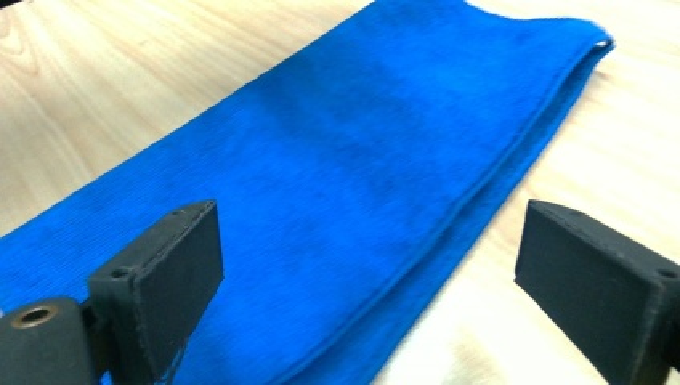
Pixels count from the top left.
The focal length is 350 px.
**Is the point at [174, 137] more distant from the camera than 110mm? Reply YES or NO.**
YES

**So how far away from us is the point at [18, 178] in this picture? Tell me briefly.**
The estimated depth of the point at [18, 178] from the camera is 191mm.

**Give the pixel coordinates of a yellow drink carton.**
The camera can't see the yellow drink carton from here.

